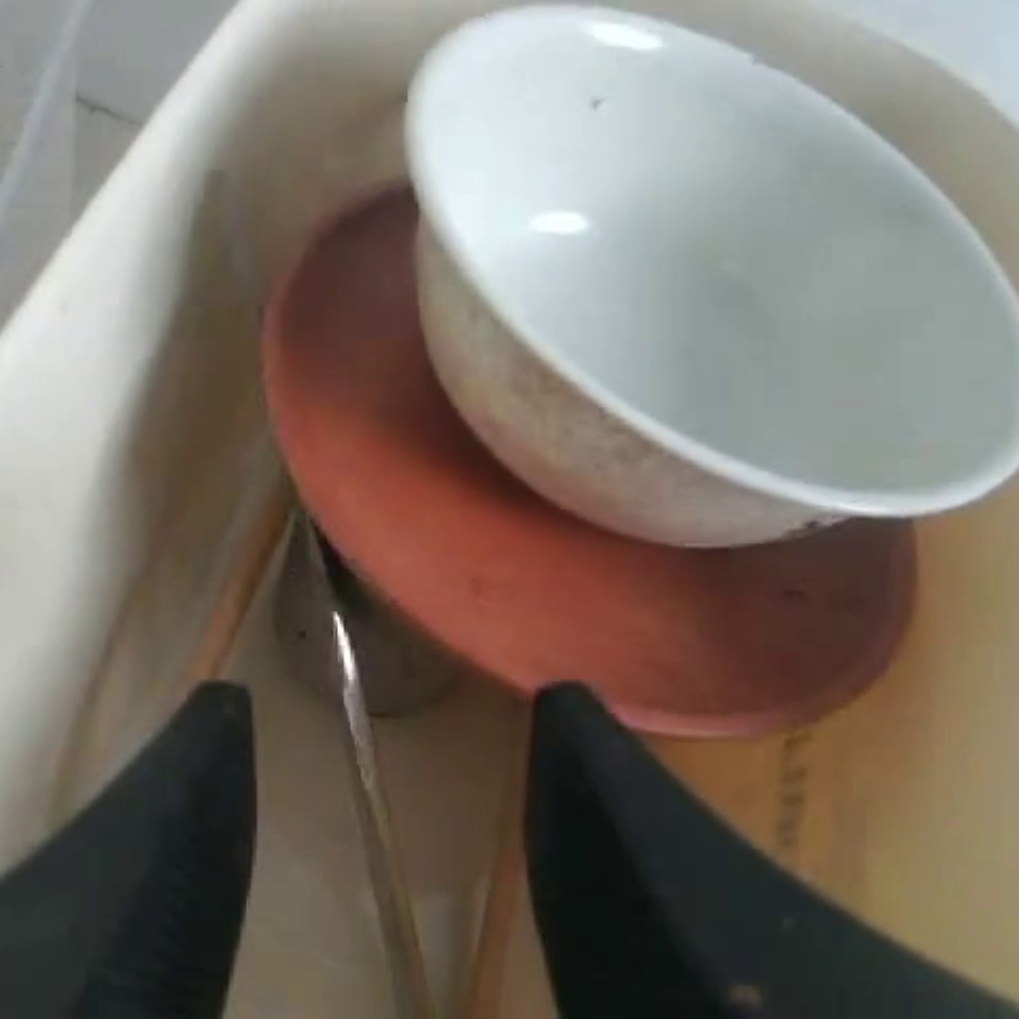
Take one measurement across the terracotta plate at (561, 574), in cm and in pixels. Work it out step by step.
Real size ≈ 12.2 cm
Opposite edges: (268, 318), (845, 693)
Size in pixels = √((845 - 268)² + (693 - 318)²) = 688 px
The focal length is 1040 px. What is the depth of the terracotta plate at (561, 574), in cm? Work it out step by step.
Depth = focal length × real size / size in pixels = 1040 × 12.2 / 688 = 18.4 cm
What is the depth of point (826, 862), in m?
0.203
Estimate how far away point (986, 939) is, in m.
0.159
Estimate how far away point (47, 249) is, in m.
0.300
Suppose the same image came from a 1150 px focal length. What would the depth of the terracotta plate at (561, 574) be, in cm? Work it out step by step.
Depth = focal length × real size / size in pixels = 1150 × 12.2 / 688 = 20.4 cm
